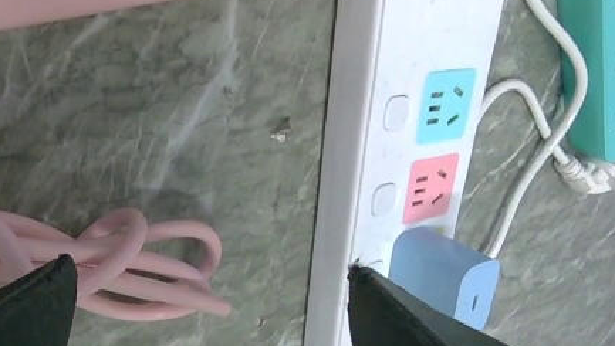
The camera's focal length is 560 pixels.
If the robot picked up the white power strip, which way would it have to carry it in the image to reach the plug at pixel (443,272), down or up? Down
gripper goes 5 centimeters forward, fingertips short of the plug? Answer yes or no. Yes
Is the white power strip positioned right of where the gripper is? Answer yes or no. Yes
